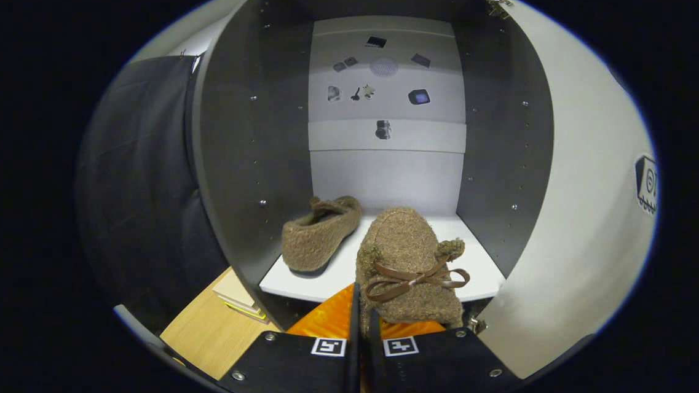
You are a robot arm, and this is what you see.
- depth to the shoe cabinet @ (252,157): 23.1 cm
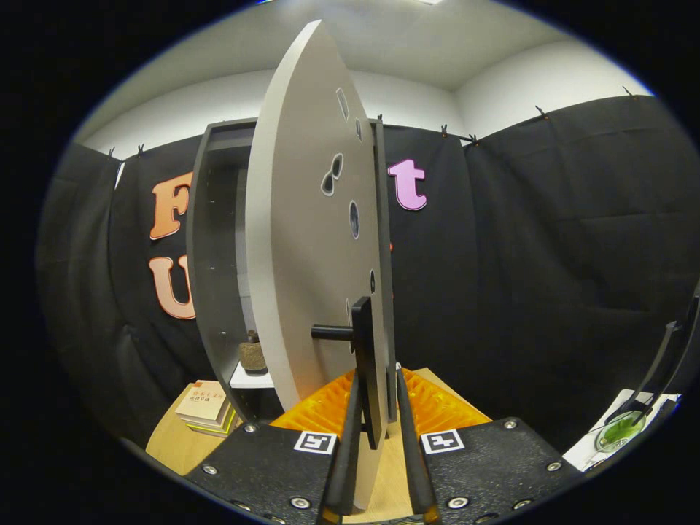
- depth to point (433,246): 99.1 cm
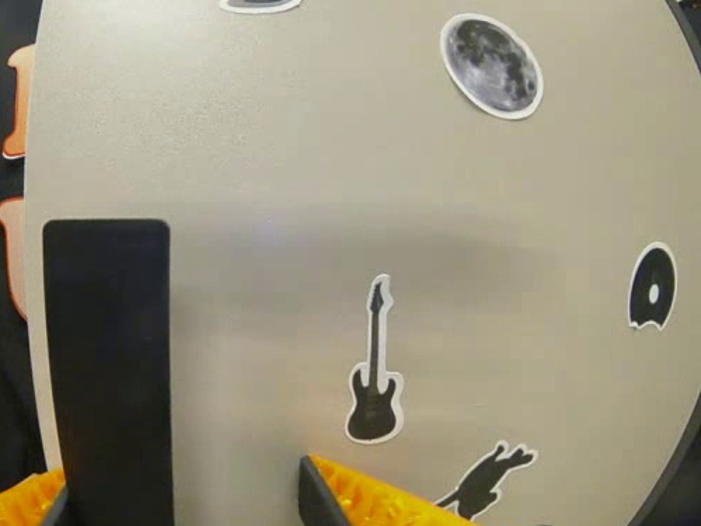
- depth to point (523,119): 16.6 cm
